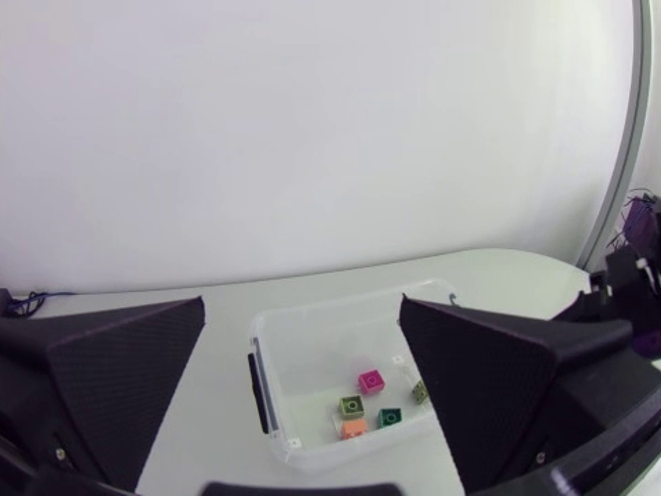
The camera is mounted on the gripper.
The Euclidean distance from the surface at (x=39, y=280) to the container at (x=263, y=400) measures 68 cm.
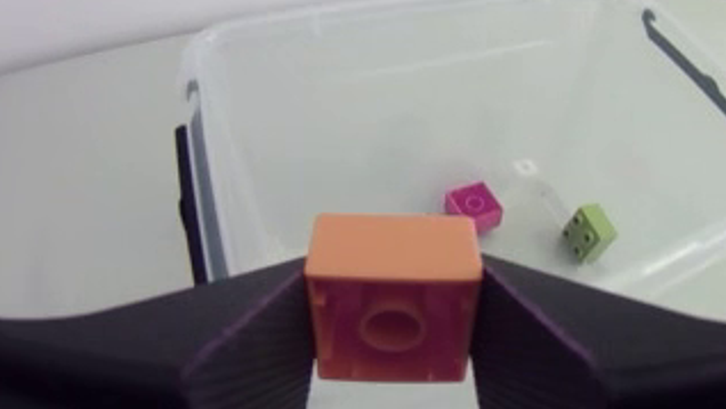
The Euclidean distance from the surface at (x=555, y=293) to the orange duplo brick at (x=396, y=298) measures 3 cm.
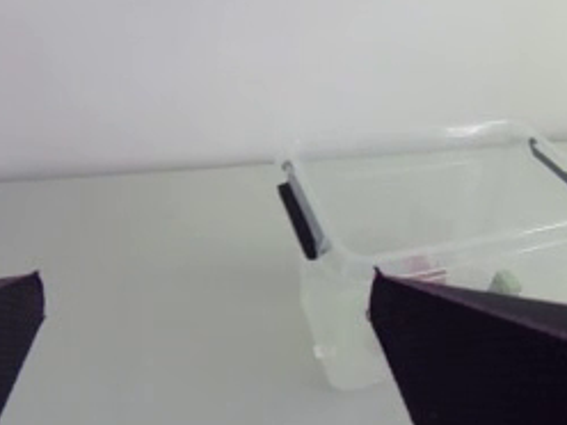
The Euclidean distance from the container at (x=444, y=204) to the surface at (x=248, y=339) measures 25 cm.
